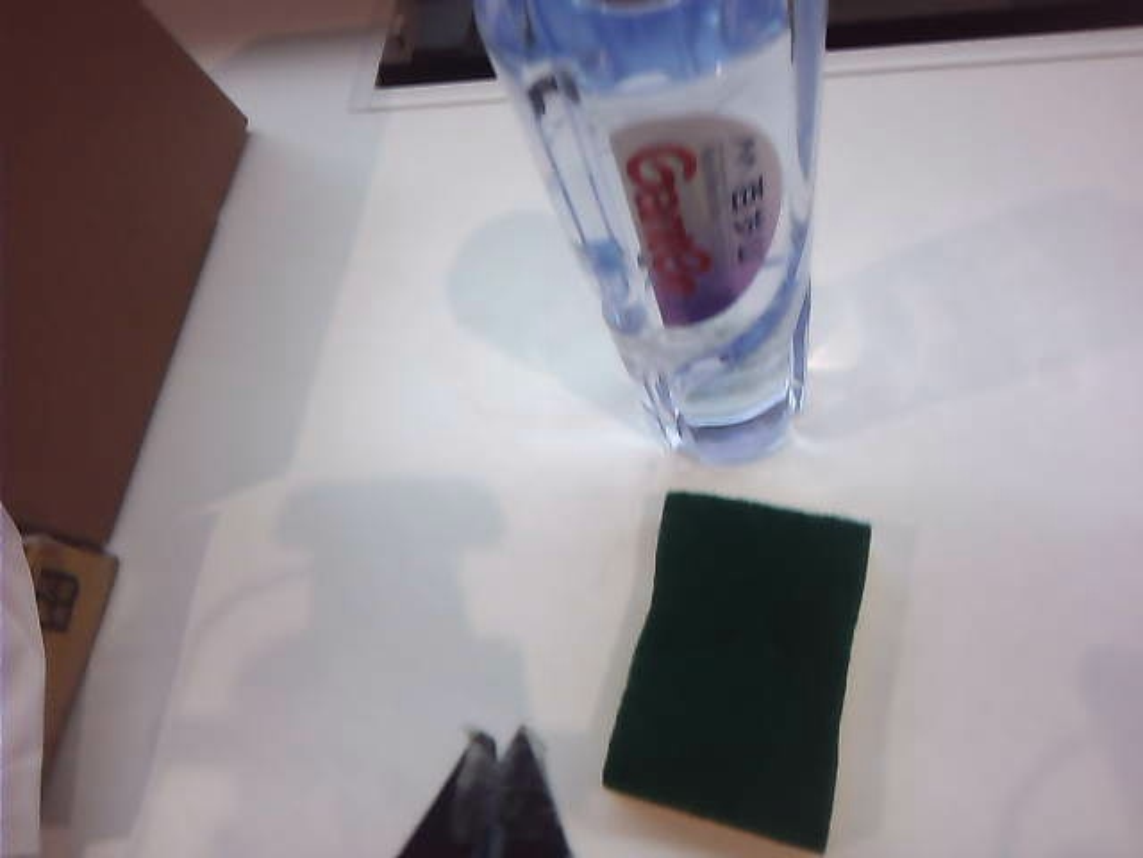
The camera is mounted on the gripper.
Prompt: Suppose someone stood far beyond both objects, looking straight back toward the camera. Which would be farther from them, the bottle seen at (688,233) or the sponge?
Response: the bottle

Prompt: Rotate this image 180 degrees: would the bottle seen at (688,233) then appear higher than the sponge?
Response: no

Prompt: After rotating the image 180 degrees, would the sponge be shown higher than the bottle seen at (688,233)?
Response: yes

